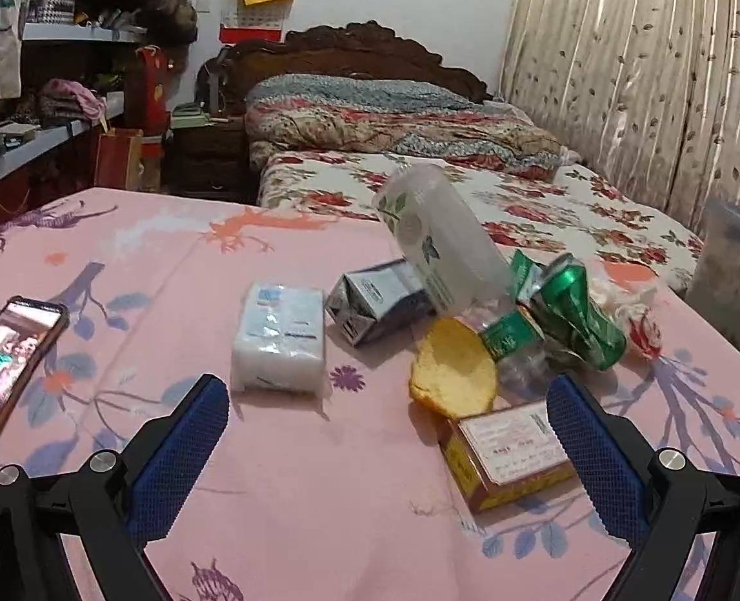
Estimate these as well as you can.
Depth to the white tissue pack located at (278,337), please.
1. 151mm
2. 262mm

2

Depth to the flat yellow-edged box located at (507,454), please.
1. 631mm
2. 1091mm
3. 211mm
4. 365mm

3

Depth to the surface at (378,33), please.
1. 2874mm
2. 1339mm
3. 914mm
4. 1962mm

4

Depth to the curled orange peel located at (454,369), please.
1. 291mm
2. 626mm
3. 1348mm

1

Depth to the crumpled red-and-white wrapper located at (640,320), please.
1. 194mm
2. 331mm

2

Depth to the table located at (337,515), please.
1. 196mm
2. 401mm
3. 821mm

1

